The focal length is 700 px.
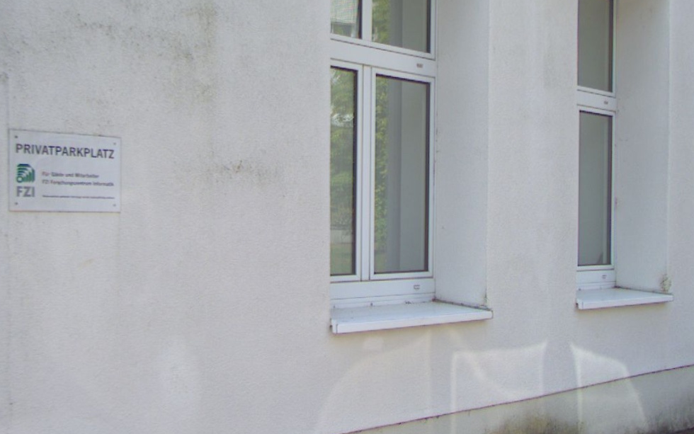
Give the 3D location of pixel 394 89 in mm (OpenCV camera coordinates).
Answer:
(235, -614, 3551)

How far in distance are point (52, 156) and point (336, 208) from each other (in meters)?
2.60

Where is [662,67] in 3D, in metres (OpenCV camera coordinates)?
(2.58, -1.18, 6.02)

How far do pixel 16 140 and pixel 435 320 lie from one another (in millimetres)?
3604

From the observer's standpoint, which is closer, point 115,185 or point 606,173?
point 115,185

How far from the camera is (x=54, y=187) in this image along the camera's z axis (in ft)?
16.1

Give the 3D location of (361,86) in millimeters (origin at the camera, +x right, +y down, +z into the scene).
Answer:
(64, -605, 3403)

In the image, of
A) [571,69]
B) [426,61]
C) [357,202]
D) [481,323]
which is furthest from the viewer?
[571,69]

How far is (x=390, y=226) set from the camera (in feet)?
11.6

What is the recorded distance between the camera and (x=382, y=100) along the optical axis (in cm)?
347

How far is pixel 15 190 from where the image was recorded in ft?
17.3

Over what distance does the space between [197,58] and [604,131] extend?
302cm

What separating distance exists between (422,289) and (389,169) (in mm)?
639

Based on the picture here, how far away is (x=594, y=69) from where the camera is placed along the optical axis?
4.68 m

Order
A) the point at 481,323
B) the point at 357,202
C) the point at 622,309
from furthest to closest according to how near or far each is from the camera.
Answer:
the point at 622,309 → the point at 481,323 → the point at 357,202

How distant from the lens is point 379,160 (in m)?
3.49

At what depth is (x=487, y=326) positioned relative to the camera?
400cm

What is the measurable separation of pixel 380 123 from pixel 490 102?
1.86m

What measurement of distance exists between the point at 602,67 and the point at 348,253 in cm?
242

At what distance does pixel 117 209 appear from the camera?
329cm

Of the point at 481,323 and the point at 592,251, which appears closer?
the point at 481,323

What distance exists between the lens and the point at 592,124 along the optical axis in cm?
467

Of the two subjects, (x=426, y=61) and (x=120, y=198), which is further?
(x=426, y=61)
